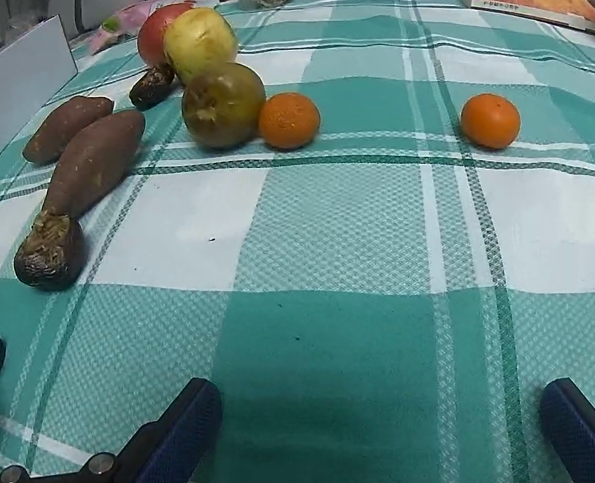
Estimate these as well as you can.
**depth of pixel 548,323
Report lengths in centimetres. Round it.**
11 centimetres

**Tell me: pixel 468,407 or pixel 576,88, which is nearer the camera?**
Pixel 468,407

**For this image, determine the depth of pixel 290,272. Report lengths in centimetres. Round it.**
14 centimetres

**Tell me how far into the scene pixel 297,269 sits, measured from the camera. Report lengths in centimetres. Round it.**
14 centimetres

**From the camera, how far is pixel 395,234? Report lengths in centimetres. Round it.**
15 centimetres

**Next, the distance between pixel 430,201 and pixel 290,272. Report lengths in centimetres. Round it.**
7 centimetres

